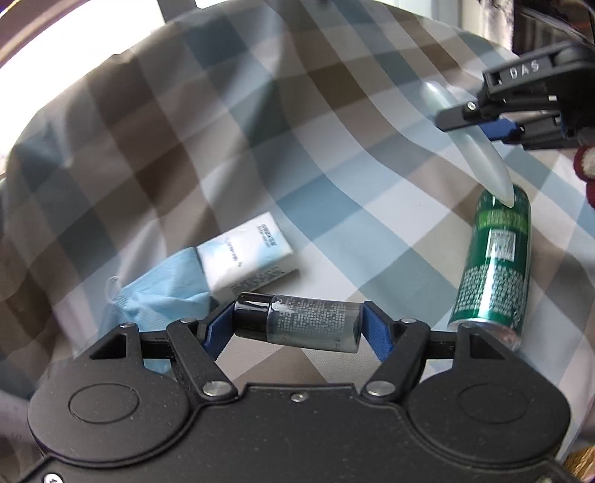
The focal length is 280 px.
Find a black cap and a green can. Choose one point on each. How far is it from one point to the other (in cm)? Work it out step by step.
Black cap: pixel (251, 309), depth ~ 12.4 cm
Green can: pixel (494, 282), depth ~ 14.1 cm
Difference across the image ~ 14.4 cm
Depth difference = 14.1 - 12.4 = 1.7 cm
Distance = sqrt(difference across the image**2 + depth difference**2) = sqrt(14.4**2 + 1.7**2) = 14.5 cm
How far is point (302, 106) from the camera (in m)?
0.29
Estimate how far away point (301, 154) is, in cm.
29.2
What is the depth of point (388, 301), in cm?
20.1
